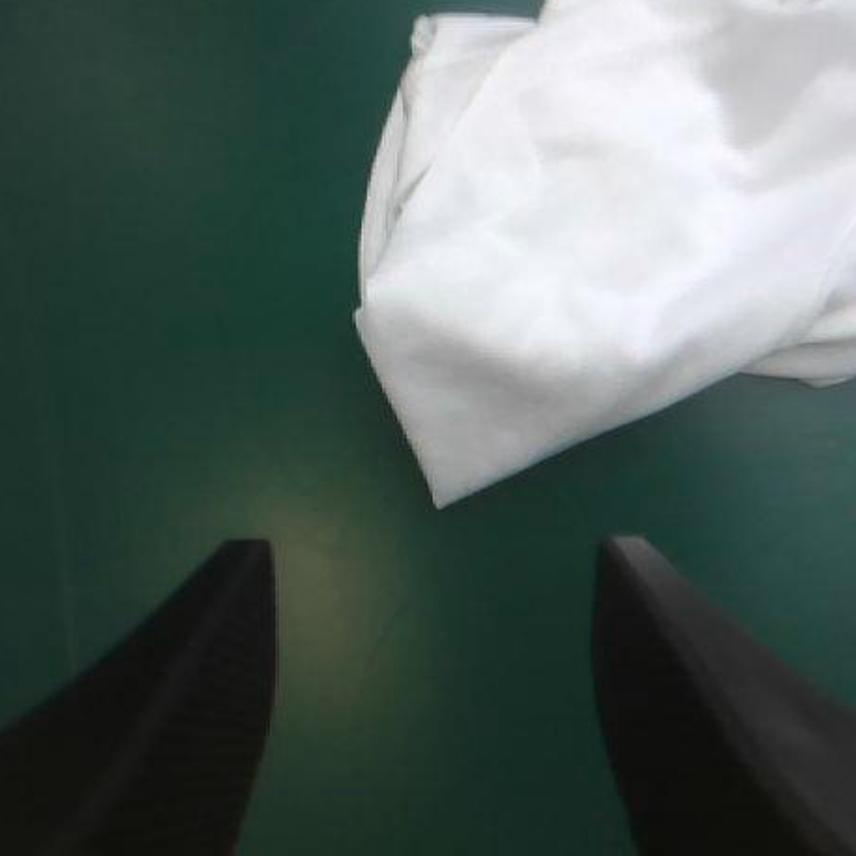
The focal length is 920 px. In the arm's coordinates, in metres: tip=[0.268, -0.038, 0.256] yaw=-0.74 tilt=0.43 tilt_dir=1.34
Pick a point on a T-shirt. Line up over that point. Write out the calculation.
T-shirt: pixel (626, 255)
Spot straight below the gripper: (557, 462)
Gap right in the picture ≈ 0.023 m
Gap up in the picture ≈ 0.061 m
Picture right, in the arm's axes = (cos(yaw), sin(yaw)) = (cos(-0.74), sin(-0.74)) = (0.738, -0.674)
Picture up, in the arm's axes = (-sin(yaw), cos(yaw)) = (0.674, 0.738)
Move = gap right · picture right + gap up · picture up = 0.023 · (0.738, -0.674) + 0.061 · (0.674, 0.738) = (0.058, 0.030) m
New position = tip + move = (0.268, -0.038) + (0.058, 0.030) = (0.326, -0.008) m
Distance to move = √(0.058² + 0.030²) = 0.065 m
Lined up before moving (within 0.02 m)? 0.065 ≥ 0.02, so no
